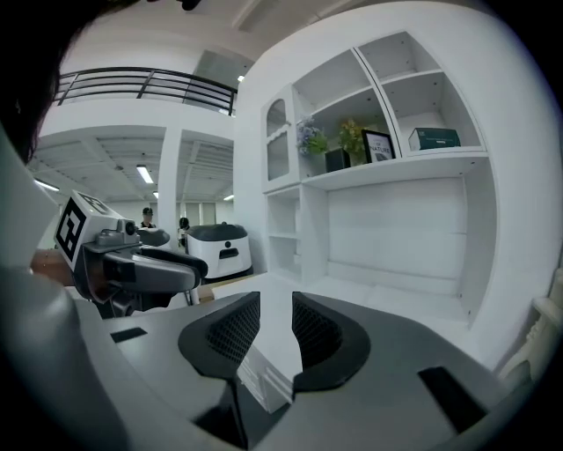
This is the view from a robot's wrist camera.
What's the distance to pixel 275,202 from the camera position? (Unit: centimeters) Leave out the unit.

83.0

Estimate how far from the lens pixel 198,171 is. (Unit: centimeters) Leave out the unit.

307.8

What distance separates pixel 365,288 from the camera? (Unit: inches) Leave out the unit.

21.1

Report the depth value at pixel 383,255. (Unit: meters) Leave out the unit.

0.542

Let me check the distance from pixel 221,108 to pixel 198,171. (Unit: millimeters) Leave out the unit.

1845

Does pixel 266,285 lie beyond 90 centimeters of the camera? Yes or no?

No.

